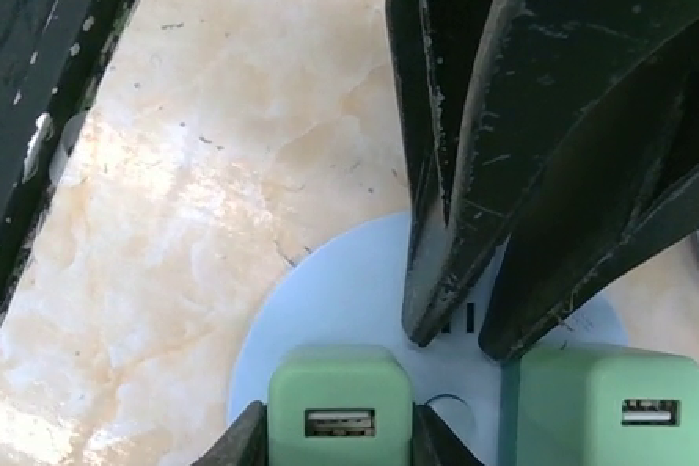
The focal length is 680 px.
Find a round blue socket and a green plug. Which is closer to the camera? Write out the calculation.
Round blue socket: at (327, 298), depth ≈ 17.4 cm
Green plug: at (340, 393), depth ≈ 11.9 cm
Compare the depths: 11.9 < 17.4
Answer: green plug
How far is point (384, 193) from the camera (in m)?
0.195
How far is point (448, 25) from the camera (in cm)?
11.9
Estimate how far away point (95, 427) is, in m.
0.183
